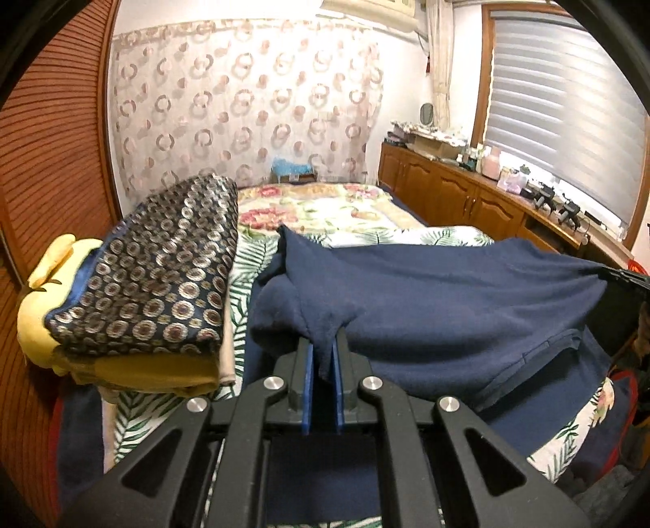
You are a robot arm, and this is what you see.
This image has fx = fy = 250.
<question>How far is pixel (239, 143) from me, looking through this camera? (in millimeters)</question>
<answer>1724mm, roughly.</answer>
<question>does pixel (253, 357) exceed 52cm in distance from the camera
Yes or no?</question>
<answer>no</answer>
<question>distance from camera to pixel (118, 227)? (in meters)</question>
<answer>0.251m.</answer>
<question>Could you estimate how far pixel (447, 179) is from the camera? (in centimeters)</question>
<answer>That's 152.8cm.</answer>
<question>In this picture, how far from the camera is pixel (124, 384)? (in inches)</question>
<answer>5.2in or so.</answer>
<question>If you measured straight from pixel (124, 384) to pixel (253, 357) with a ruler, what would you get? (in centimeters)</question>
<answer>That's roughly 12.1cm.</answer>
